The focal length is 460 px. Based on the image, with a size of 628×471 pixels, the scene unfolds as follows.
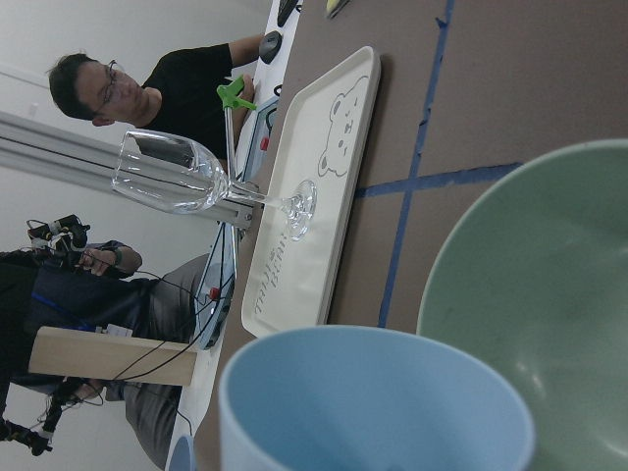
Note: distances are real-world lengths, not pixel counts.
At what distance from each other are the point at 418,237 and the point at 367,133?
0.454 feet

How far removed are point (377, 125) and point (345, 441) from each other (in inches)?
11.74

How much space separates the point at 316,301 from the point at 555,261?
26.3cm

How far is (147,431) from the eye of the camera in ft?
4.549

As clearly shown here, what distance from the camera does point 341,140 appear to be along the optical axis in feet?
1.520

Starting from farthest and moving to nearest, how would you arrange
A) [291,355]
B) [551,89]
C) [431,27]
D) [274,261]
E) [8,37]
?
[8,37], [274,261], [431,27], [551,89], [291,355]

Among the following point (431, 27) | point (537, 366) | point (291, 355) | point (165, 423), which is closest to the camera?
point (291, 355)

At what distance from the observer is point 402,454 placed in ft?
0.554

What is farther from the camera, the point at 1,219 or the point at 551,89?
the point at 1,219

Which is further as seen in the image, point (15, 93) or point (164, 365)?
point (15, 93)

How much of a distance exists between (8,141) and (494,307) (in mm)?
592

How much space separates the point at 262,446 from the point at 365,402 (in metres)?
0.043

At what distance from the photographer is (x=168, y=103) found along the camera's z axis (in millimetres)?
1536

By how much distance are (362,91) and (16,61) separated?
92.93 inches

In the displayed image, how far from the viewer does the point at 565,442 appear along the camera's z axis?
179mm

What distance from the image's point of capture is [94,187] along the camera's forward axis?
600 millimetres

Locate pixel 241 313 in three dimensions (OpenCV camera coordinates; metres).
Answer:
(-0.093, 0.097, 0.586)

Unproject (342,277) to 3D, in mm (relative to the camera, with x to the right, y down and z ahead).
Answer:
(25, 34, 401)

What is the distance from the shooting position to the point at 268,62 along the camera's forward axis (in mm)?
1255

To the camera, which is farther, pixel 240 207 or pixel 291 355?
pixel 240 207

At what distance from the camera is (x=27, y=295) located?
109.9 cm

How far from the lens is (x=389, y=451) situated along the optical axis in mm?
171

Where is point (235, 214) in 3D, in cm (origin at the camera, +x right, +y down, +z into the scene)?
(-11.6, -3.5, 67.6)
